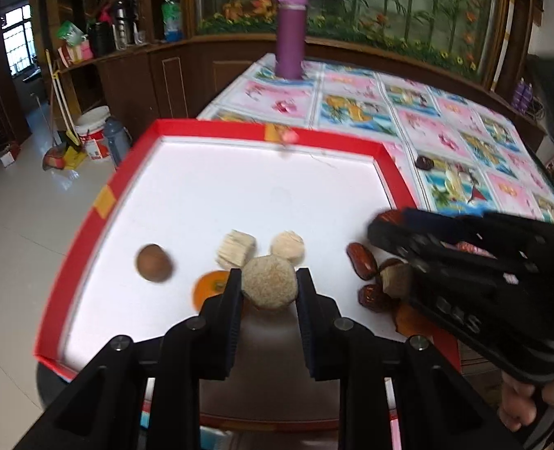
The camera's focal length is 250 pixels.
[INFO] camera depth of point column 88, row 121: 1.26 m.
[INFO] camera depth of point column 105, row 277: 0.15 m.
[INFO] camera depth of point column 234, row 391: 0.12 m.
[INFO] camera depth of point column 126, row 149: 1.32 m.
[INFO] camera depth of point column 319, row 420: 0.11 m.
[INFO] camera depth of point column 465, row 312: 0.06 m.
